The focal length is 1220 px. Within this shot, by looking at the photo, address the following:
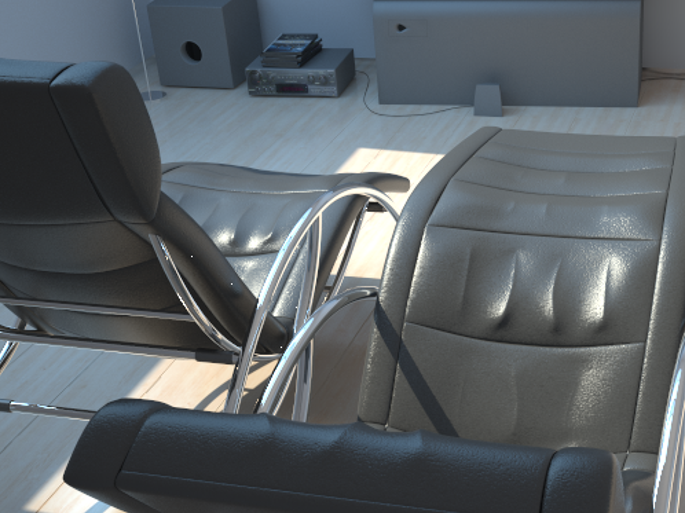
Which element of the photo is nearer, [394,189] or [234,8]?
[394,189]

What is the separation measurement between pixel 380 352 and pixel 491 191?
52 centimetres

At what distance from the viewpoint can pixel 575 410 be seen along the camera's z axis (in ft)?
8.50

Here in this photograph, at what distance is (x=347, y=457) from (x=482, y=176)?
1582mm

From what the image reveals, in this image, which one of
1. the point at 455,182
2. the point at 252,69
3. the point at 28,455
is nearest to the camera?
the point at 455,182

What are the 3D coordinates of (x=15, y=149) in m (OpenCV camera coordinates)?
(-0.58, -0.19, 2.30)

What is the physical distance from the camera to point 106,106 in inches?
86.0

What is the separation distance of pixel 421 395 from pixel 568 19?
3183mm

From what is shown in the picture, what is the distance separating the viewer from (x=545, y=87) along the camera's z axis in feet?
18.4

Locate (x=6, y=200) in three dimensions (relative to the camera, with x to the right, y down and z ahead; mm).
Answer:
(-632, -103, 2414)

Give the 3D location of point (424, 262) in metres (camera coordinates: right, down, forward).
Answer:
(0.19, 0.01, 2.83)

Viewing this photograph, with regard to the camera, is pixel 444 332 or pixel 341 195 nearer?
pixel 444 332

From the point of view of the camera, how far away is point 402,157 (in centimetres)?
520

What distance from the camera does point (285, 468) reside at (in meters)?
1.59

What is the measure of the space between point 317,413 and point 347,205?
0.59 meters

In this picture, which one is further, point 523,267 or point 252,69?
point 252,69

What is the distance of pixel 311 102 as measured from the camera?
19.5 ft

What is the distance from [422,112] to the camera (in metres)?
5.70

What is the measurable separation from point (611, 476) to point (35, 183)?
1315 millimetres

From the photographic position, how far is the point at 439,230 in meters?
2.88

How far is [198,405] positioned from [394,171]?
5.95 ft

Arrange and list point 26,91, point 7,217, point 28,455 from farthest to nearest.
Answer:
point 28,455 > point 7,217 > point 26,91

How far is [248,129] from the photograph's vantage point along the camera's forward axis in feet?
18.6
